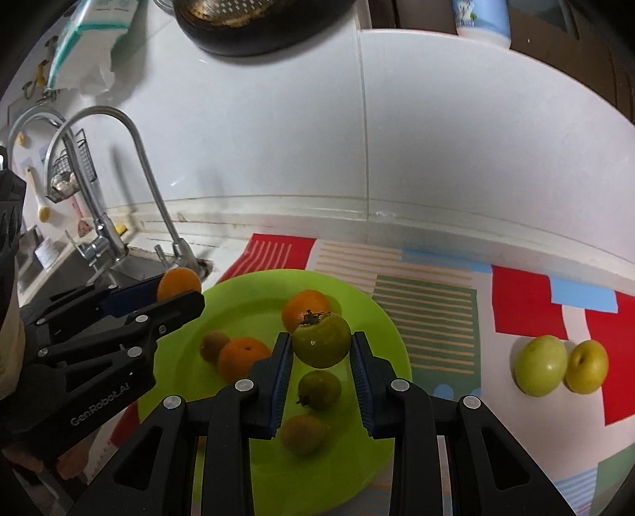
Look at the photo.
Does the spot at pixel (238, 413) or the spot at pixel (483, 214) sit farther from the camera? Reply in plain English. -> The spot at pixel (483, 214) is more distant.
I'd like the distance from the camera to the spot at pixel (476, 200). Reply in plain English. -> Maybe 0.211 meters.
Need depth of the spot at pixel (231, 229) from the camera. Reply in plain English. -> Close to 0.335 meters.
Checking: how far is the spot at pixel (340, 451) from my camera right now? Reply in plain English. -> It's 0.122 meters away.
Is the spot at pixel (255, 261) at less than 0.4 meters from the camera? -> Yes
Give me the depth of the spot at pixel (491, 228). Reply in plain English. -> Estimated at 0.218 meters.
